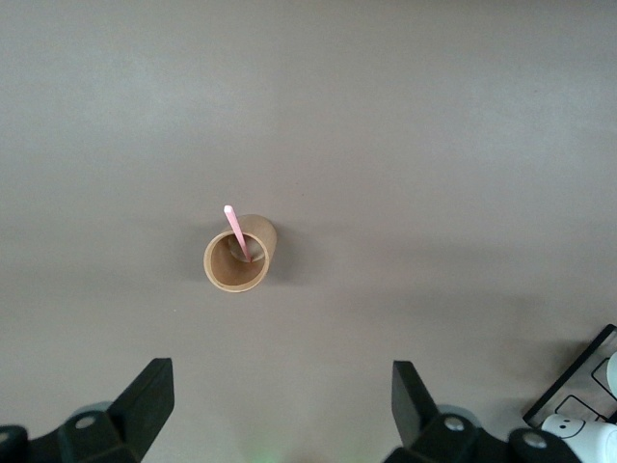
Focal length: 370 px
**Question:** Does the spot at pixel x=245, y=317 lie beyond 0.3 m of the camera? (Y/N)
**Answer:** Y

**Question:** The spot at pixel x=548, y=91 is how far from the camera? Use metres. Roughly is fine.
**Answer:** Around 0.54 m.

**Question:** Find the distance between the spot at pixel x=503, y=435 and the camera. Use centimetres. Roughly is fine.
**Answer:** About 65 cm from the camera.

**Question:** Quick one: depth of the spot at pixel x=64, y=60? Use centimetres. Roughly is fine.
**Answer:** 53 cm.

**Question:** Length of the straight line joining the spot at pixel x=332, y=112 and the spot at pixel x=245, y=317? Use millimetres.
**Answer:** Approximately 351 mm.

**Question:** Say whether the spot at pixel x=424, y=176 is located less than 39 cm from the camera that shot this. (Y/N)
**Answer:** N

